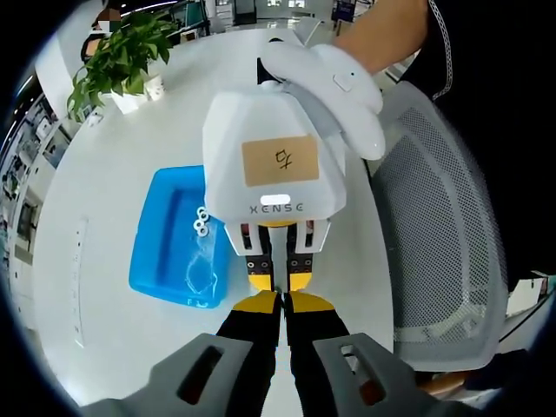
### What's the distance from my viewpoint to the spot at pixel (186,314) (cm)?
18.5 cm

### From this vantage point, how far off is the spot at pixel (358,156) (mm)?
301 mm

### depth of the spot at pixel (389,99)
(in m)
0.243 m

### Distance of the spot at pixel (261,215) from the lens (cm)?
6.4 cm

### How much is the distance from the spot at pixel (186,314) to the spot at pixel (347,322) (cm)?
20.5 cm

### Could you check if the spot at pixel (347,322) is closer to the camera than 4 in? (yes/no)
No

